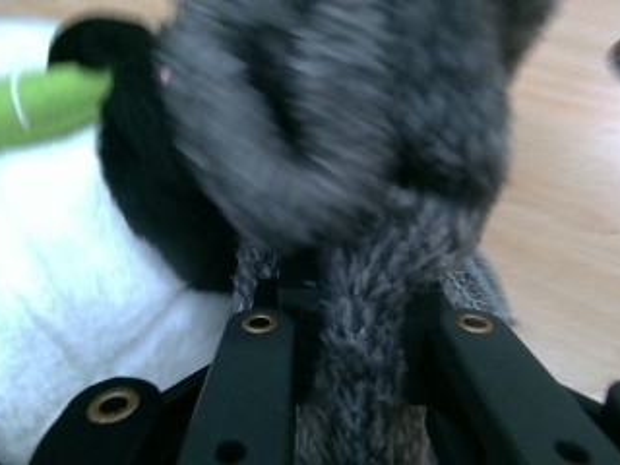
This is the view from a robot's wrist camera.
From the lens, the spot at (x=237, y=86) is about 7.3 cm away.
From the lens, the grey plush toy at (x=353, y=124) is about 7.0 cm away.
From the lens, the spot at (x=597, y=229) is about 17.1 cm away.
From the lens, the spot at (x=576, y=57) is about 21.9 cm away.
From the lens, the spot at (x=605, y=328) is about 15.3 cm away.
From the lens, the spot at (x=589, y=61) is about 21.6 cm away.
